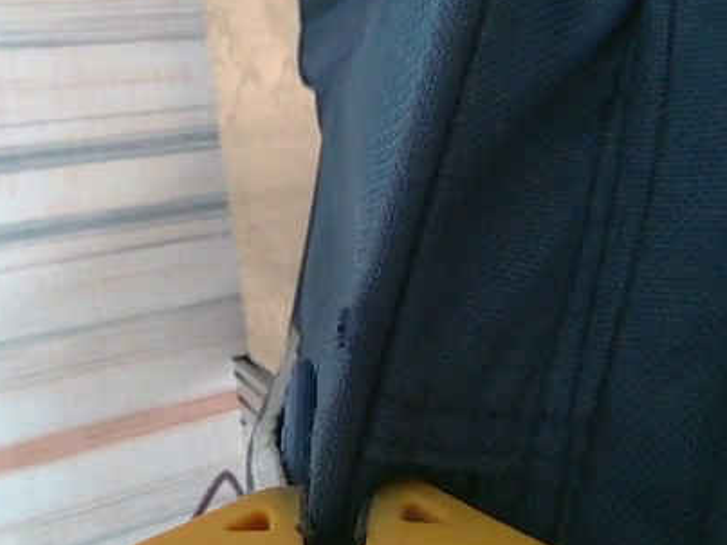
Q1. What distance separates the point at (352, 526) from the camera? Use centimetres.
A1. roughly 8.1 centimetres

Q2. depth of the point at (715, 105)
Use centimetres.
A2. roughly 9.0 centimetres

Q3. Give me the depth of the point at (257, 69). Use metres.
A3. roughly 0.577 metres

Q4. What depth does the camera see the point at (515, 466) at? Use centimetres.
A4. roughly 8.9 centimetres

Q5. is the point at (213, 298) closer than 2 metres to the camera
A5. yep

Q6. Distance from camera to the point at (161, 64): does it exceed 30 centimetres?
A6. yep

